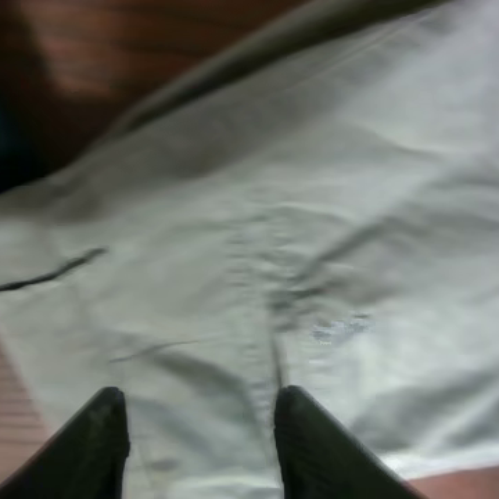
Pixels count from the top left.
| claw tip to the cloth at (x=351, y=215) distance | 16 cm. |
